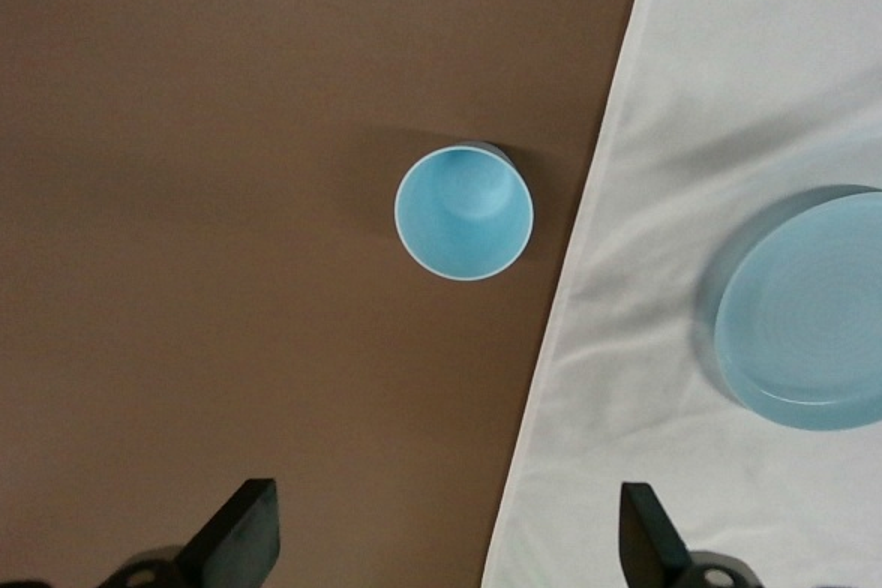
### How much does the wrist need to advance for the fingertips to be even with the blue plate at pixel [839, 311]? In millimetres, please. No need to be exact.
About 261 mm

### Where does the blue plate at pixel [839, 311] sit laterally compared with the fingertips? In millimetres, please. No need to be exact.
Right: 269 mm

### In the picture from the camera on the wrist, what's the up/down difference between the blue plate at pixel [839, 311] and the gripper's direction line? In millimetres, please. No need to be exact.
Up: 27 mm

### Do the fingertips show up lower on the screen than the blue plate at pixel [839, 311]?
Yes

